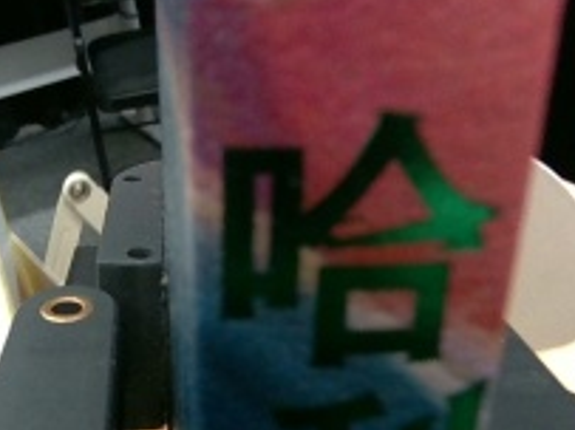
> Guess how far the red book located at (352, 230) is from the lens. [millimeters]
Around 46 mm
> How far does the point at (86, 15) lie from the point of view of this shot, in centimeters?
Around 177 cm
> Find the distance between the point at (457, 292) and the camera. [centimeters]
Around 5 cm
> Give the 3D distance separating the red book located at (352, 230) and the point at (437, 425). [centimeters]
Around 2 cm
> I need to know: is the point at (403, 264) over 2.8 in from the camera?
No
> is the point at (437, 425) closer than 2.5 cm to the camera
No
